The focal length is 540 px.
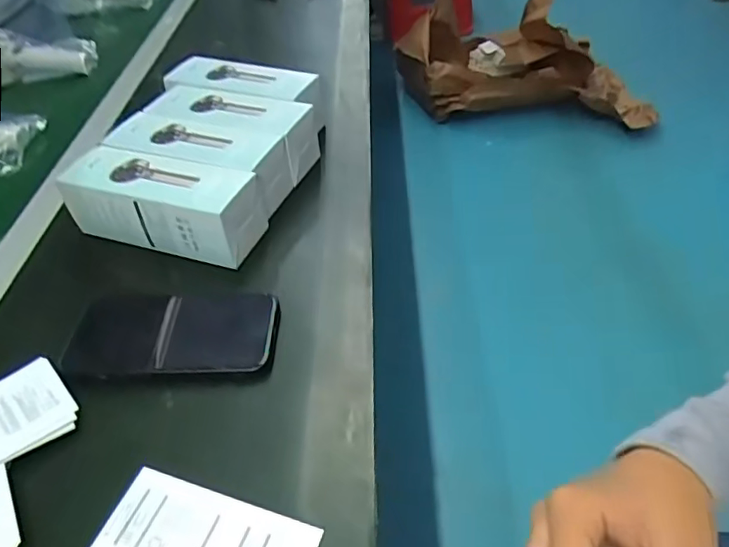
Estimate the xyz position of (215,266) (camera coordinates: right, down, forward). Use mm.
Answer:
(-126, -6, 457)

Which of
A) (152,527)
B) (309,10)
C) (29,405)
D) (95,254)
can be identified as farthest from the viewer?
(309,10)

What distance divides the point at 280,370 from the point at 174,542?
0.120 m

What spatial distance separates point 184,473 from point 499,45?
2.092 m

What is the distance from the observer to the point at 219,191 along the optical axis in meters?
0.432

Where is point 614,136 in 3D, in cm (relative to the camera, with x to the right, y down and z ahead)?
(87.6, -47.8, 189.9)

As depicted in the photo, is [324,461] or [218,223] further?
[218,223]

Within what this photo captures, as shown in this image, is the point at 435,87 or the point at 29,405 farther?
the point at 435,87

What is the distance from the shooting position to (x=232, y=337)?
0.387 m

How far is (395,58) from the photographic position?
1.960m

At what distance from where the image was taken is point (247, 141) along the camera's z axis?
1.598 feet

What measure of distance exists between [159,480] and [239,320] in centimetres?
11.9

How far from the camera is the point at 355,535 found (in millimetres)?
297

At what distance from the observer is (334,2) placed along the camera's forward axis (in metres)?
0.984

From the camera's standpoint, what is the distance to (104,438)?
34.8cm

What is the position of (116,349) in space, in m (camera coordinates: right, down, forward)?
(-0.176, 0.054, 0.387)

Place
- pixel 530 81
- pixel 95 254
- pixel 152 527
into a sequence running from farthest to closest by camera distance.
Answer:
1. pixel 530 81
2. pixel 95 254
3. pixel 152 527

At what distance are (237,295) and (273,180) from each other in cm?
12.5

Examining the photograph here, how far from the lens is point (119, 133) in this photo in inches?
20.08

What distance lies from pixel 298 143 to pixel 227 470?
0.310m

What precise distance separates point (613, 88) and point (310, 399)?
1965 millimetres

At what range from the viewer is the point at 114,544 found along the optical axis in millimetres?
302

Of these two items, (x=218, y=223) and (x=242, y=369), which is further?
(x=218, y=223)
